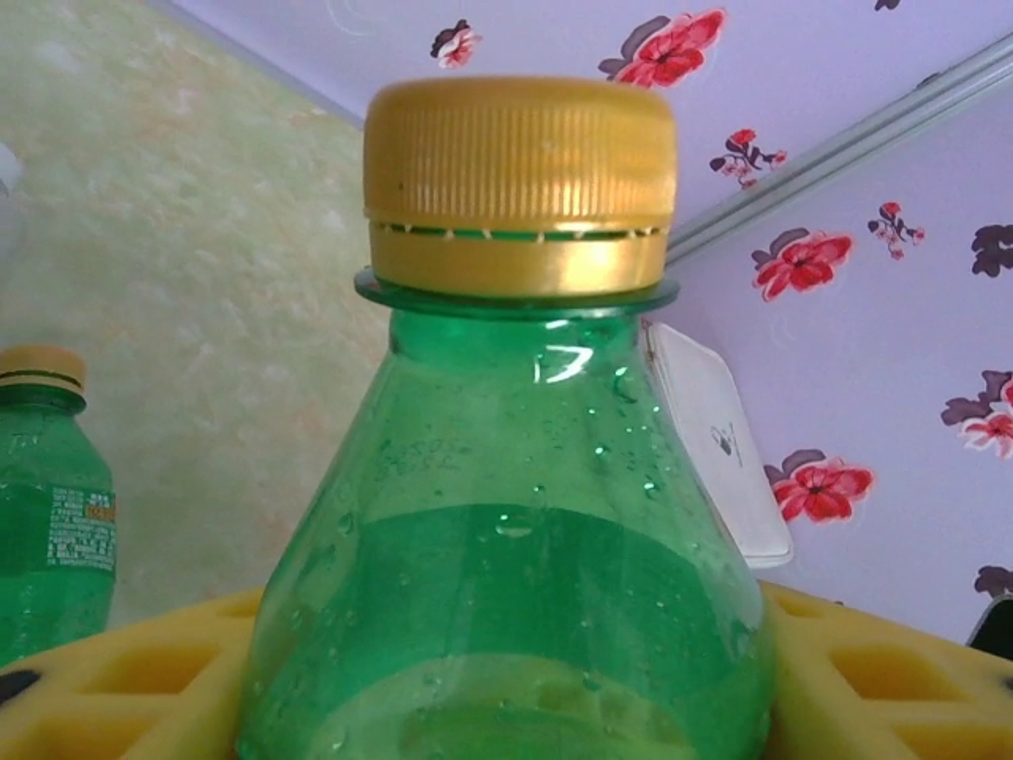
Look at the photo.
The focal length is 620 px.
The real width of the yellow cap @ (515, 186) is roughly 2.0 centimetres.
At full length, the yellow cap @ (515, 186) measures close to 3.3 centimetres.
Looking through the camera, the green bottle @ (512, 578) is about 5.7 centimetres away.
